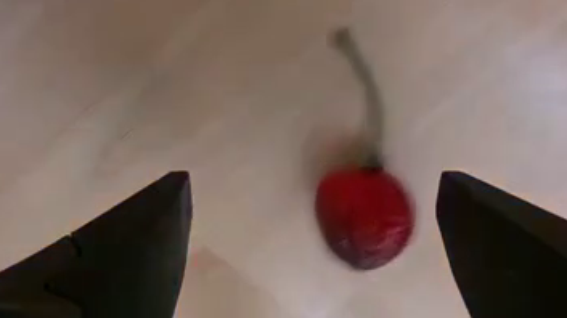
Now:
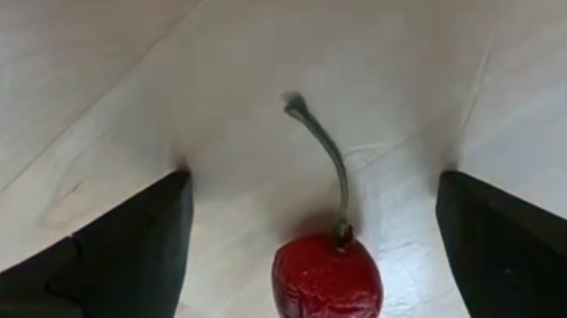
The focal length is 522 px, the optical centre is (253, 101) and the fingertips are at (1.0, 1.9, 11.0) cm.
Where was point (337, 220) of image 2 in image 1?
[372, 150]
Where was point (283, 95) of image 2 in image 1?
[329, 30]
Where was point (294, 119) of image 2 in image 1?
[336, 54]
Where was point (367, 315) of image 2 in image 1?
[404, 230]
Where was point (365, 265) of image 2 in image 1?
[398, 189]
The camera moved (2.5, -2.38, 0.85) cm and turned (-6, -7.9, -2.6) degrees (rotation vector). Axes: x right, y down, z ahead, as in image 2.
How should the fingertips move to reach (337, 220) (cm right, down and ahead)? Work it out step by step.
Same point in image 1: (372, 150)
Lens distortion: small
With the camera's turn undone = (372, 150) rotated by (6, 7.9, 2.6) degrees = (449, 103)
Disparity in y = 103 - 220 = -117 px
Pixels from centre = 103 - 101 = 2 px
Depth = (focal length × move down - pixels from centre × move ahead) / disparity = (522 × (-2.38) - 2 × 0.85) / (-117) = (-1242.36 - 1.7) / (-117) = -1244.06 / (-117) = 10.6 cm
Right of the camera = (x - centre x) × depth / focal length = (337 - 253) × 10.6 / 522 = 1.7 cm
Down from the camera = (y - centre y) × depth / focal length = (220 - 101) × 10.6 / 522 = 2.4 cm
From the fingertips = (right, down, depth) - fingertips = (1.7, 2.4, 10.6) - (1.0, 1.9, 11.0) = (0.7, 0.5, -0.4) cm
Would the fingertips close on that exact spot? yes
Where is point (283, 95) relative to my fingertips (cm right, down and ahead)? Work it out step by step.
Same point in image 1: (329, 30)
Lens distortion: small
With the camera's turn undone = (329, 30) rotated by (6, 7.9, 2.6) degrees = (412, -24)
Disparity in x = 412 - 283 = 129 px
Pixels from centre = 412 - 253 = 159 px
Depth = (focal length × move right - pixels from centre × move ahead) / disparity = (522 × 2.5 - 159 × 0.85) / 129 = (1305 - 135.15) / 129 = 1169.85 / 129 = 9.1 cm
Right of the camera = (x - centre x) × depth / focal length = (283 - 253) × 9.1 / 522 = 0.5 cm
Down from the camera = (y - centre y) × depth / focal length = (95 - 101) × 9.1 / 522 = -0.1 cm
From the fingertips = (right, down, depth) - fingertips = (0.5, -0.1, 9.1) - (1.0, 1.9, 11.0) = (-0.5, -2.0, -1.9) cm
Would the fingertips close on that exact spot? no
